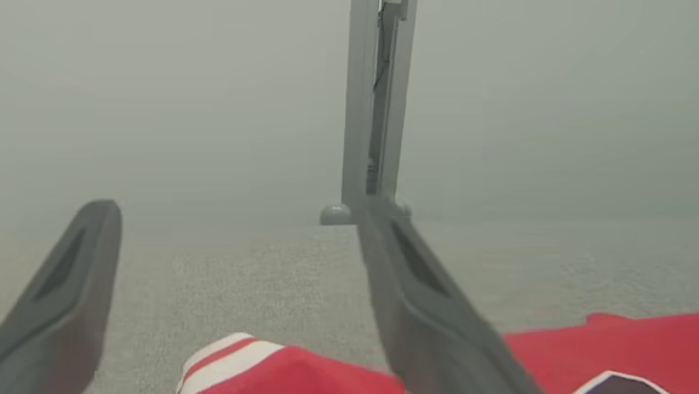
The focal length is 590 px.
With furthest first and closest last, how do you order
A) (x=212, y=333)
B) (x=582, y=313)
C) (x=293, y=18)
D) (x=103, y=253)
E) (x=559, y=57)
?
(x=559, y=57) > (x=293, y=18) > (x=582, y=313) > (x=212, y=333) > (x=103, y=253)

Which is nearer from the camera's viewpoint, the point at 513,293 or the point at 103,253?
the point at 103,253

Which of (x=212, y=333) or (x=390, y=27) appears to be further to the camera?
(x=390, y=27)

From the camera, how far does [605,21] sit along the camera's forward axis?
710 millimetres

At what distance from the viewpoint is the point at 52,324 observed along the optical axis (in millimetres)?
70

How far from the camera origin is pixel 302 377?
8.93 inches

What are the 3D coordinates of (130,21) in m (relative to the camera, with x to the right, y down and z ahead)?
(-0.240, -0.194, 0.620)

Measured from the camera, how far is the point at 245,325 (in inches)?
13.35

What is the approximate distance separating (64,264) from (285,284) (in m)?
0.303

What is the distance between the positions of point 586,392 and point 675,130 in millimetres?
629

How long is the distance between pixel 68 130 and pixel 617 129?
2.178 ft

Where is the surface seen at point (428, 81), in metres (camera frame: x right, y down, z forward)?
(0.090, -0.135, 0.718)

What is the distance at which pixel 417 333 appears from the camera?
0.083m

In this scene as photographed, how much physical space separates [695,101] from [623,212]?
0.160 m

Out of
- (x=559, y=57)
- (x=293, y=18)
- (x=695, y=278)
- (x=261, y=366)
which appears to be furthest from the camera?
(x=559, y=57)

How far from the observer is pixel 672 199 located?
83.0cm

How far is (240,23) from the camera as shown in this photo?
0.642 metres

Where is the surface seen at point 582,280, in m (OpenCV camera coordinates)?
(0.146, 0.053, 0.406)

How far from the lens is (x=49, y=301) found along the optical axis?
7.4 centimetres

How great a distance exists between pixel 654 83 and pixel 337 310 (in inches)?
22.60

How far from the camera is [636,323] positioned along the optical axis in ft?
1.061

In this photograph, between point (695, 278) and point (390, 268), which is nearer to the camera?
point (390, 268)

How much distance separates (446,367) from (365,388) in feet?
0.519
